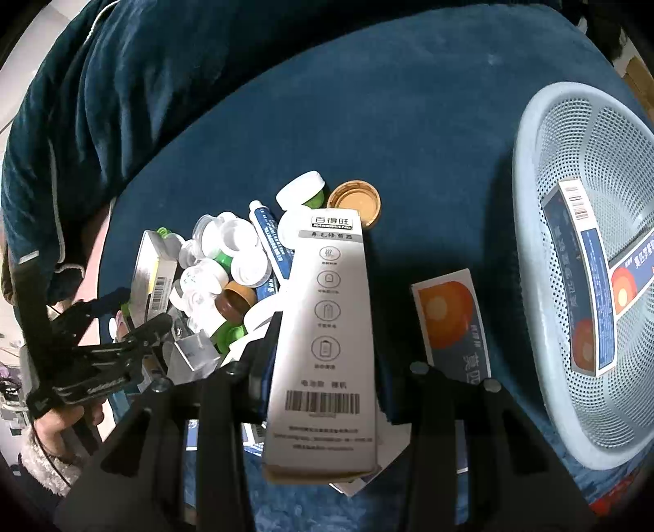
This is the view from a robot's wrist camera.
> Let me know the depth of the barcode at column 301, row 401.
(a) 30 millimeters (b) 47 millimeters (c) 116 millimeters (d) 74 millimeters
(d)
> How far is the white cap at column 310, row 183 from where the picture was taken?
(a) 138 millimeters (b) 273 millimeters (c) 194 millimeters (d) 383 millimeters
(c)
